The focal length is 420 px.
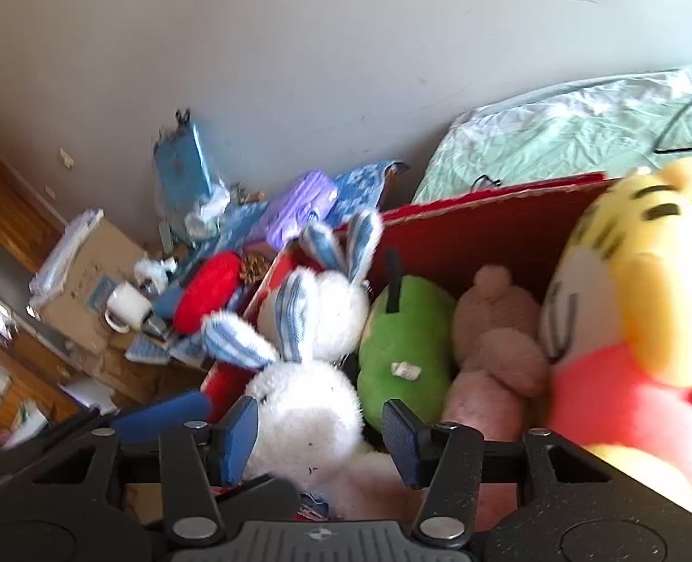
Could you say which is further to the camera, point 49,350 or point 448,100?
point 49,350

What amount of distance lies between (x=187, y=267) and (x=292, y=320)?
2.706 ft

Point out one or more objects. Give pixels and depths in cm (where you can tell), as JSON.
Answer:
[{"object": "green plush", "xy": [407, 343], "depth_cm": 24.1}, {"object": "red cardboard box", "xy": [492, 207], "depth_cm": 23.1}, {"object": "yellow tiger", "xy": [633, 275], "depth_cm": 11.5}, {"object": "white mug", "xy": [127, 303], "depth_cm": 88.7}, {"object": "brown bear", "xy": [497, 326]}]

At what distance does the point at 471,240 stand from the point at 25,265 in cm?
185.3

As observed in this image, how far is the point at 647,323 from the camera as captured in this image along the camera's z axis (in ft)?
0.35

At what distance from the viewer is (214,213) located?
0.97 metres

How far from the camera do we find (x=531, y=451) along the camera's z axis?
0.08 metres

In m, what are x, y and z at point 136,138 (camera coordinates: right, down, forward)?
(-0.605, -0.426, 1.079)

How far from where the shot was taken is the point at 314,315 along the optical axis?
0.23 meters

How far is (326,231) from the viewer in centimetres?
30.1

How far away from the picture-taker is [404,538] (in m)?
0.05

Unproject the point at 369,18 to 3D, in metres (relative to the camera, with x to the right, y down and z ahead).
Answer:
(0.041, -0.409, 0.566)

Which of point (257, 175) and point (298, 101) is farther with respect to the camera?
point (257, 175)

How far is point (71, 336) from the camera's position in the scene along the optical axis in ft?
3.36

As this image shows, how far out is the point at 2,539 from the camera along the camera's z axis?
0.123ft

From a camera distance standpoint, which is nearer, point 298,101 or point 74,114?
point 298,101

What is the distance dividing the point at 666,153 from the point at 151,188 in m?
1.35

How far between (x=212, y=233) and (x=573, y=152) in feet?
2.68
